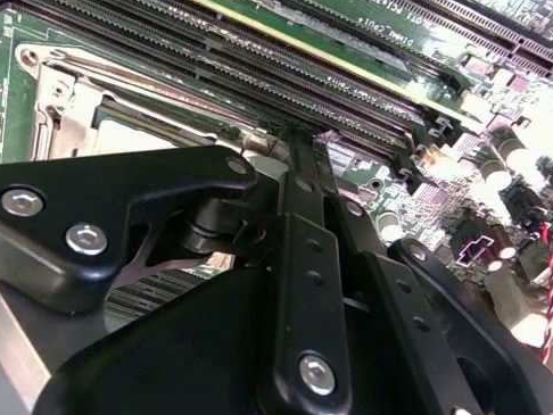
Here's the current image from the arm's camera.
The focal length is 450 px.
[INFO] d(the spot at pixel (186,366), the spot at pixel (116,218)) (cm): 2.9
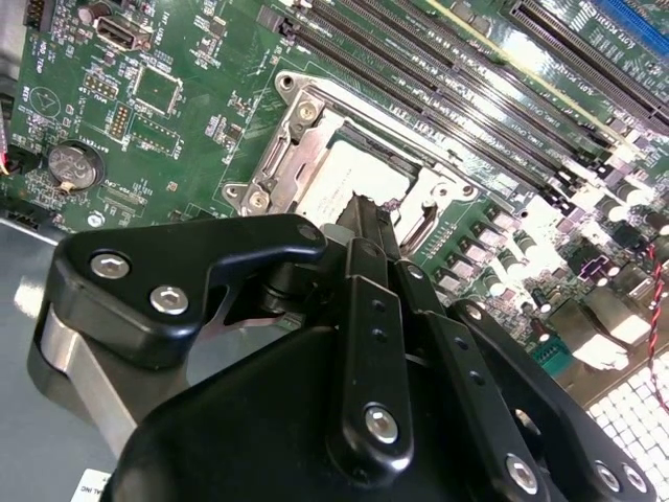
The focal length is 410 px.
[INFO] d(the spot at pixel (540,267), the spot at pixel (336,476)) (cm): 19.0
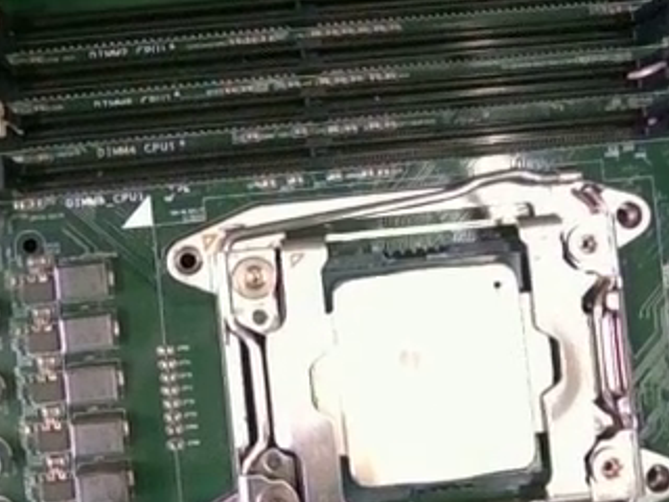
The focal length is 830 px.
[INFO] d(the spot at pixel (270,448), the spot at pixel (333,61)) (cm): 8.1
